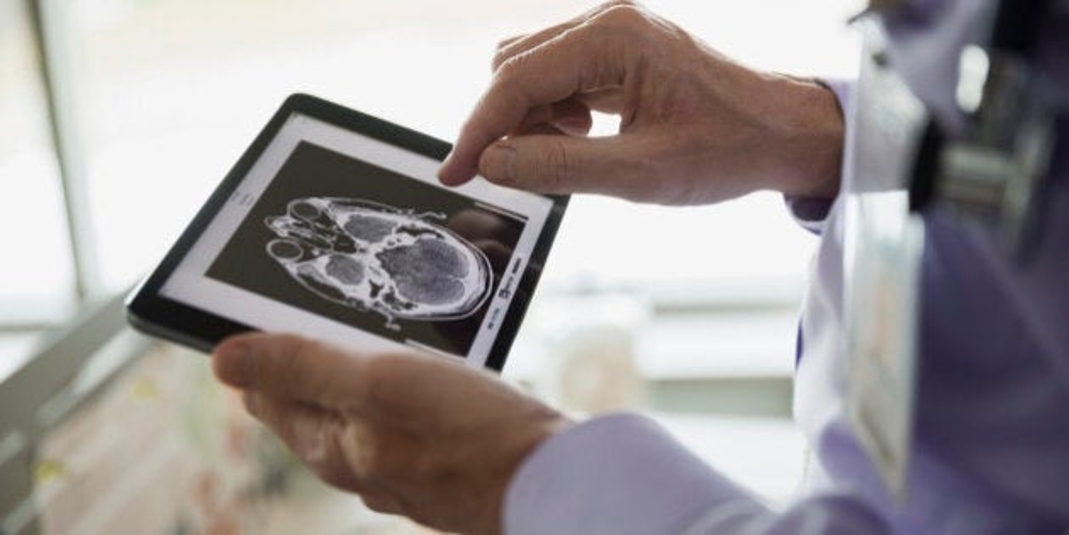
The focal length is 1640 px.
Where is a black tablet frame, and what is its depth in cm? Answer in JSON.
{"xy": [221, 328], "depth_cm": 67.0}
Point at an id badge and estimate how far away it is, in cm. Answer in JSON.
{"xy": [881, 269], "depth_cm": 56.7}
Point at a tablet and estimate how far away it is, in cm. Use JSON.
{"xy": [352, 245], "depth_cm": 73.2}
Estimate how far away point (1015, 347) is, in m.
0.568
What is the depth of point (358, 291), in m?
0.709
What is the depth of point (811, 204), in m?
0.802
